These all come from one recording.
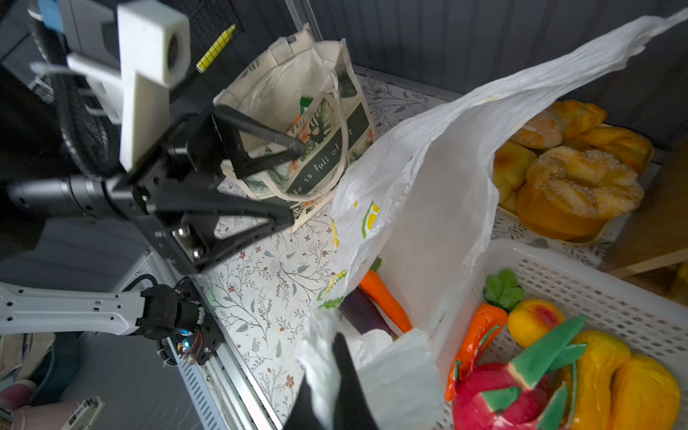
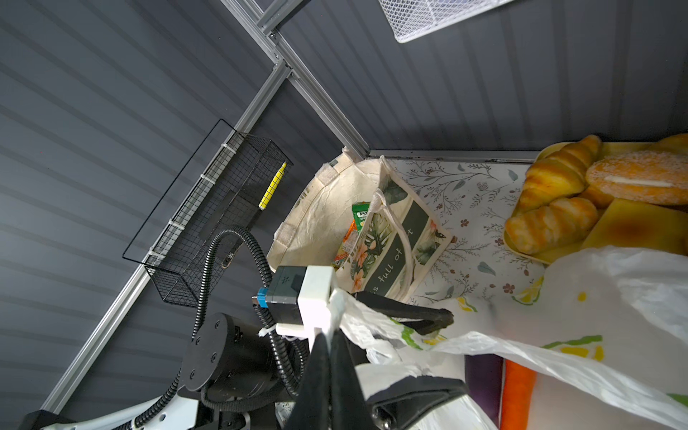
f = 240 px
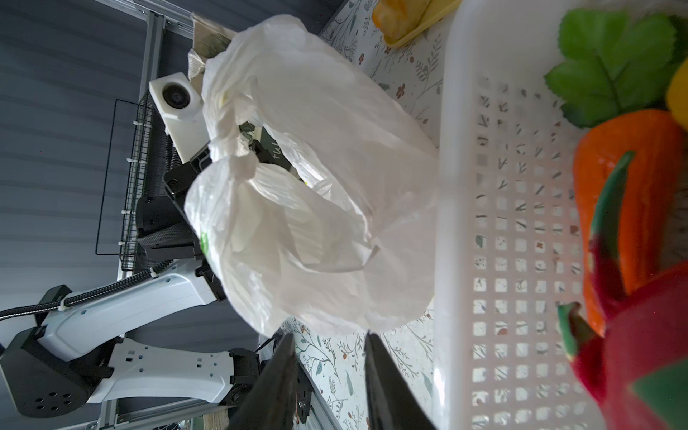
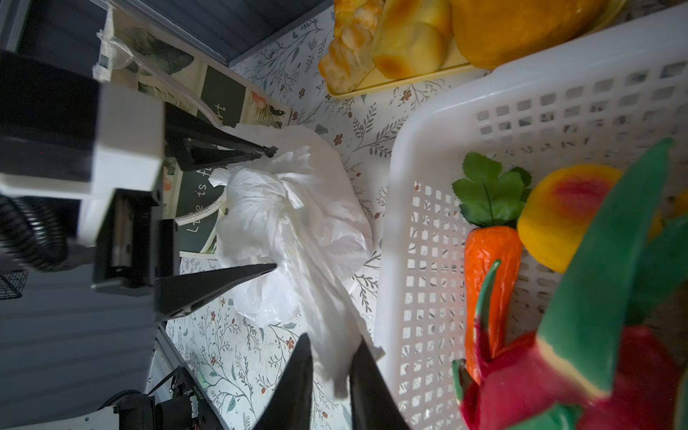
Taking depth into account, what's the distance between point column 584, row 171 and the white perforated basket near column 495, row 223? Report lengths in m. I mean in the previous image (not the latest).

Straight line: 0.055 metres.

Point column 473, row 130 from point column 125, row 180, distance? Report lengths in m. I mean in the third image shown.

0.782 metres

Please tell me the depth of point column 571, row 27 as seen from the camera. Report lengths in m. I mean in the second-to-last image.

Somewhere near 0.124 metres.

